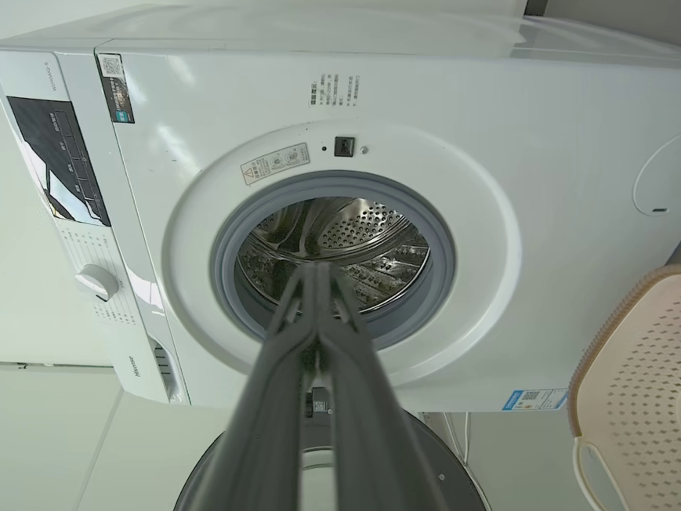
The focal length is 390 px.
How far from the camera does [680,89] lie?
0.405 metres

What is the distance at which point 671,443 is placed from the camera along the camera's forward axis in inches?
20.68

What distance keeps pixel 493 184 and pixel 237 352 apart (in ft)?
1.517

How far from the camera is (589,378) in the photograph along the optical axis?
545 millimetres

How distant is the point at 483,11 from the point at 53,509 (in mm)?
1794

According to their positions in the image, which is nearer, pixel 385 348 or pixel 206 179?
pixel 206 179

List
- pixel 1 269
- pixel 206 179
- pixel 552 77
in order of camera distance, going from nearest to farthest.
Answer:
pixel 552 77 < pixel 206 179 < pixel 1 269

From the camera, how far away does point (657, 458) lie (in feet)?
1.683

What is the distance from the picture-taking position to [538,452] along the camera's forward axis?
2.904 ft

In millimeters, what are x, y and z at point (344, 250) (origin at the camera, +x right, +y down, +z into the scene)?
(6, -13, 947)

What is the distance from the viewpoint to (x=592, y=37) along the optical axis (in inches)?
21.16

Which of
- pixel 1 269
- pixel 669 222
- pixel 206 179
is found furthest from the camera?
pixel 1 269

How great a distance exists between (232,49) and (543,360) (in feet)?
2.132

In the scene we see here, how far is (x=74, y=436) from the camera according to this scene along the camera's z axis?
51.22 inches

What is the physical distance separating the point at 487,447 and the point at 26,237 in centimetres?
152.1

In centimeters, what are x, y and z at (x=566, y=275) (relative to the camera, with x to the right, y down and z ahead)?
(30.8, 2.7, 55.0)

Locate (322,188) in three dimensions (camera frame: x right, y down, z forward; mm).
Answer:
(-23, -81, 465)

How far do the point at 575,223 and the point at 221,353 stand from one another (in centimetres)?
54.4

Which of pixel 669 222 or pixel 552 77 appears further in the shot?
pixel 669 222

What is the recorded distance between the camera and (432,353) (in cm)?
66.5

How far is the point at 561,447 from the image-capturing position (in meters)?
0.811

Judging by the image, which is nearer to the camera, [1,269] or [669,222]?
[669,222]

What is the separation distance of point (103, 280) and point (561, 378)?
76.0 centimetres
